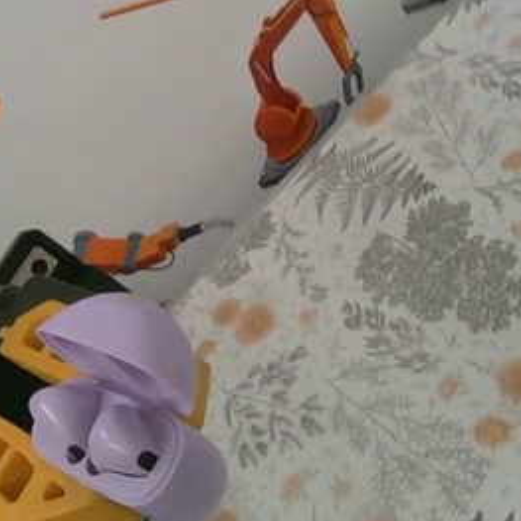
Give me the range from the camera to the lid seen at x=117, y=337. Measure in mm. 162
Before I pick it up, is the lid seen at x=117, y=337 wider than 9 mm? yep
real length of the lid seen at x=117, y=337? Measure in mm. 34
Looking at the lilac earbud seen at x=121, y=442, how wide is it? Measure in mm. 13
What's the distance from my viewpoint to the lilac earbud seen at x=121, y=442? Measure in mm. 157
